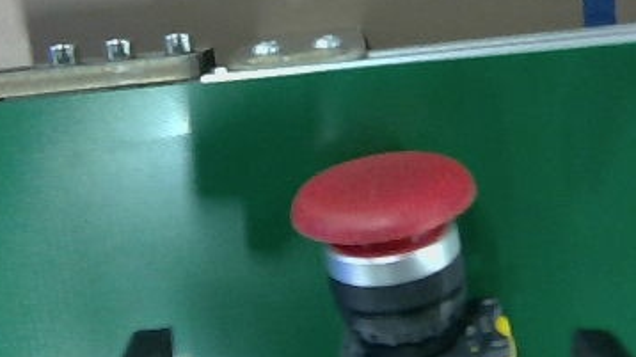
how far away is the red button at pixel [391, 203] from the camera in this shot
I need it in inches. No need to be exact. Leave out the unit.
7
